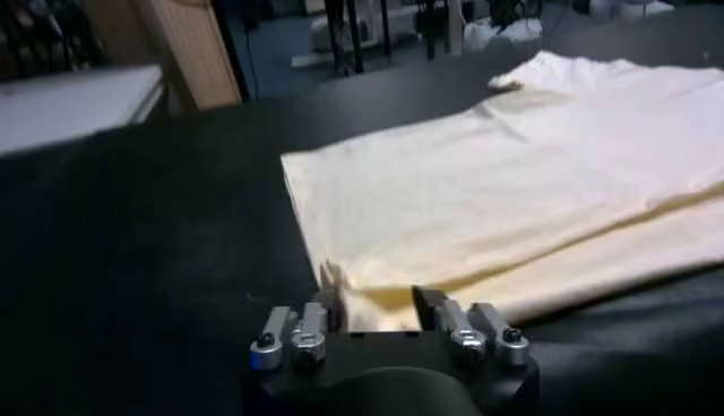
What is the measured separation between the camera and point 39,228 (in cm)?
41.6

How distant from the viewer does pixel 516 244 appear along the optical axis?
288mm

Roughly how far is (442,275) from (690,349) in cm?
14.8

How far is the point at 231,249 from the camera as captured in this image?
344mm

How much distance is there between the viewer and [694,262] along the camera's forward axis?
27.1cm

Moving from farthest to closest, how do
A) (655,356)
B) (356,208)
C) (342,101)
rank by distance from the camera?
(342,101) → (356,208) → (655,356)

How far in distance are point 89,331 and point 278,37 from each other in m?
4.960

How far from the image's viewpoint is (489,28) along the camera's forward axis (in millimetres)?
2611

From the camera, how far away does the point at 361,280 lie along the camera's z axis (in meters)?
0.273

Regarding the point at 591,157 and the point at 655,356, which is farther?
the point at 591,157

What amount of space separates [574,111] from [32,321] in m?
0.589

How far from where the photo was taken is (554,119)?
17.33 inches

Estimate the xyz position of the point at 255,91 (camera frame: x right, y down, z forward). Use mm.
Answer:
(-918, -1006, 3163)

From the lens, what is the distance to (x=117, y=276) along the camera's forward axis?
1.099 feet

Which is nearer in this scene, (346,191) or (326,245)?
(326,245)

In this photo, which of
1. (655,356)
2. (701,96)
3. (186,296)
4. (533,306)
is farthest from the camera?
(701,96)

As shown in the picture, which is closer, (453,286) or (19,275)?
(453,286)

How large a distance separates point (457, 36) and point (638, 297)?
5.646ft

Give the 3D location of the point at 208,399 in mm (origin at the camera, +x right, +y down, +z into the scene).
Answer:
(-97, 120, 232)

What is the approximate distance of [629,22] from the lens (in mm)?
696

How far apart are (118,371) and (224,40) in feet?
4.471

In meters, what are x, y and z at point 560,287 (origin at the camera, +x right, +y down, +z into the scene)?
(0.141, 0.056, 0.263)

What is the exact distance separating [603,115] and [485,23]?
106.12 inches
